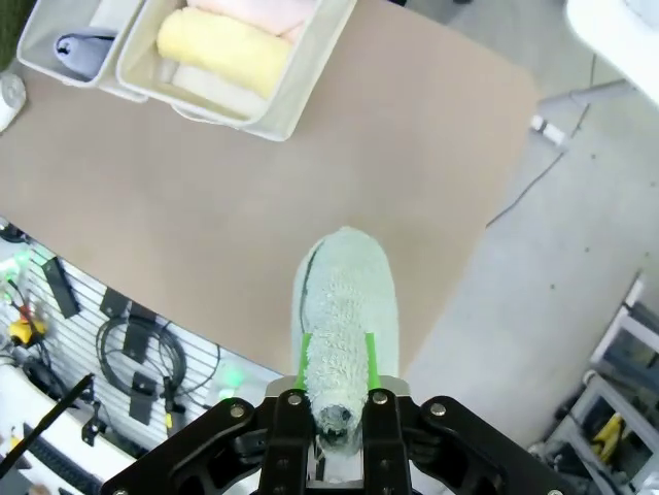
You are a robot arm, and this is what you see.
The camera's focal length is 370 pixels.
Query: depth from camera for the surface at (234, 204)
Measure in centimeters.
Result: 53.4 cm
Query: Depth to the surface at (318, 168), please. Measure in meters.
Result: 0.515 m
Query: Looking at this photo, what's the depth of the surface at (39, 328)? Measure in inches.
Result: 30.3 in
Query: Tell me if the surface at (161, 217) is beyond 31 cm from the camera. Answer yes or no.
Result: yes
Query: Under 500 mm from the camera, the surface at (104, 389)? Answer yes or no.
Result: no
